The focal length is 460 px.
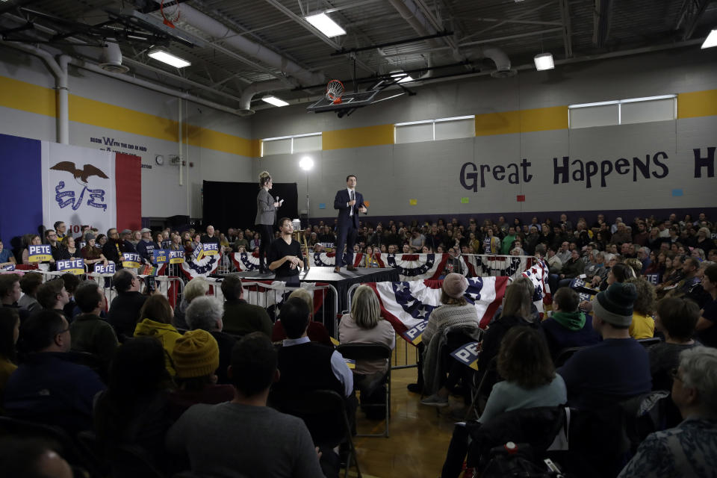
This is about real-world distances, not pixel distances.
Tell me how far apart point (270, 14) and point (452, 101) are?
6.69m

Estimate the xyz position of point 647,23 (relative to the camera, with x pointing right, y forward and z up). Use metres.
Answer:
(7.46, 11.79, 5.55)

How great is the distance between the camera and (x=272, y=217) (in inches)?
287

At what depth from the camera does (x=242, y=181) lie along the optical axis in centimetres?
1866

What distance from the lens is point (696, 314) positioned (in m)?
2.29

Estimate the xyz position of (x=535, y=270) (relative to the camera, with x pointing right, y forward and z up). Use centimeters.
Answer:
(281, 725, -50)

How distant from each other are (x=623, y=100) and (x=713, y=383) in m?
14.2

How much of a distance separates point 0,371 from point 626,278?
4.55 m

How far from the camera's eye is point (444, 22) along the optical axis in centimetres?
1196

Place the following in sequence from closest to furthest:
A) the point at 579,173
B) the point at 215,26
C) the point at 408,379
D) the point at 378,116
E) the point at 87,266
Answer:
the point at 408,379 → the point at 87,266 → the point at 215,26 → the point at 579,173 → the point at 378,116

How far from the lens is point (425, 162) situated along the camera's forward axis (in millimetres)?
15703

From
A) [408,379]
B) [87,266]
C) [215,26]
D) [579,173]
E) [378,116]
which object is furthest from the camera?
[378,116]

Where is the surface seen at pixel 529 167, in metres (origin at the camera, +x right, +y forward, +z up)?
(5.30, 14.21, 2.22)

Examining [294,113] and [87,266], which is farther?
[294,113]

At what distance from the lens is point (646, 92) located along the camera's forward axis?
12875 mm

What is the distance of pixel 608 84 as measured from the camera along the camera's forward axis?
13.3 metres

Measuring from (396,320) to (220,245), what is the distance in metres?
9.12

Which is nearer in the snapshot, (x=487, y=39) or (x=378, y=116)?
(x=487, y=39)

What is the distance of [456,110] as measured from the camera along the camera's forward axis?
15.2m

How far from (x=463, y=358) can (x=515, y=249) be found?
353 inches

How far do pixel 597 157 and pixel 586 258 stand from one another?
5011mm

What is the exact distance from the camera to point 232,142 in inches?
717
